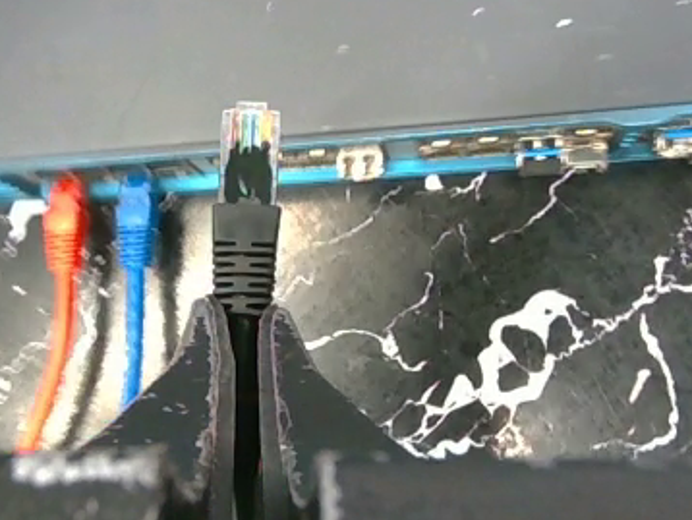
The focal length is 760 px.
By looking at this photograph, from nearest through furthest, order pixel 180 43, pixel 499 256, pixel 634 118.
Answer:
1. pixel 634 118
2. pixel 180 43
3. pixel 499 256

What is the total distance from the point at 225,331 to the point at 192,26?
146 millimetres

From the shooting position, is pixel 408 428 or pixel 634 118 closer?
pixel 634 118

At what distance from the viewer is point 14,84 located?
24.4 centimetres

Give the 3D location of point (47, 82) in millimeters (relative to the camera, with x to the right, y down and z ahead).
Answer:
(-100, -60, 243)

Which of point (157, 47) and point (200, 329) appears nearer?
point (200, 329)

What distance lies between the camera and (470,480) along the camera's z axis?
0.035 metres

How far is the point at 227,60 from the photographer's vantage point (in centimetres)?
23.5

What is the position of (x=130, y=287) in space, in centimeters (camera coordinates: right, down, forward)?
(-7.5, 0.9, 25.7)

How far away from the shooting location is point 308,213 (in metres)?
0.270

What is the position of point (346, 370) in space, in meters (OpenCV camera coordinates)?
(0.000, 0.037, 0.261)

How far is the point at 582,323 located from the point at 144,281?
146 millimetres

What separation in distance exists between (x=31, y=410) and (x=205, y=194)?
10.5 cm

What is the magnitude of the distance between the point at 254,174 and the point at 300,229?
13.5 centimetres

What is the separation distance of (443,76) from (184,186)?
102 mm

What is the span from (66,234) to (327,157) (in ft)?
0.318

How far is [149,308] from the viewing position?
0.897ft

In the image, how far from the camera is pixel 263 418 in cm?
9.2

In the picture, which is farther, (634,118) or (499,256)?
(499,256)

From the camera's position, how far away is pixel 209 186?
272 mm

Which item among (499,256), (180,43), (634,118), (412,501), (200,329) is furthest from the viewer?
(499,256)

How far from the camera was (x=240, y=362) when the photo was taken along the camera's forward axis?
4.35 inches

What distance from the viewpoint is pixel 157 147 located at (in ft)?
0.768
